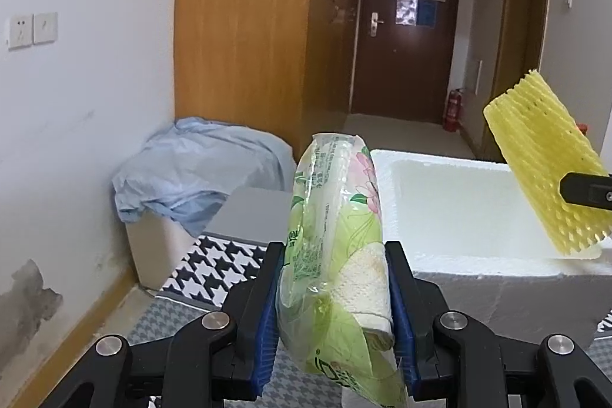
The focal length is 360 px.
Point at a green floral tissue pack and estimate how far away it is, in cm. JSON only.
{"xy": [338, 255], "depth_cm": 9.6}
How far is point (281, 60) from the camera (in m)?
1.373
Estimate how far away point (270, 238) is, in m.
0.463
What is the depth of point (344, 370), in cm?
8.0
